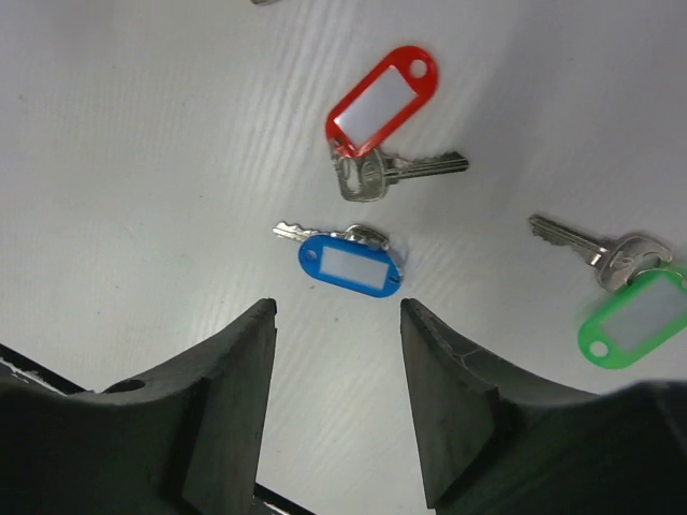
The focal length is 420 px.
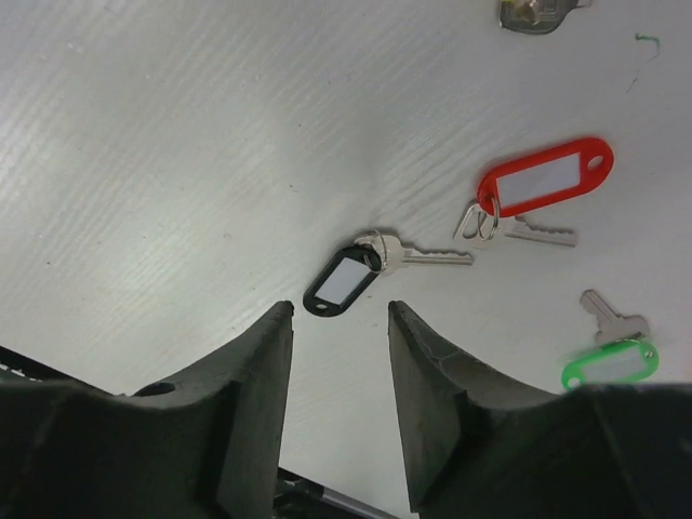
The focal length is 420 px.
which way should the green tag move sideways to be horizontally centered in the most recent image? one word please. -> left
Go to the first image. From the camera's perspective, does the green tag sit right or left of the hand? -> right
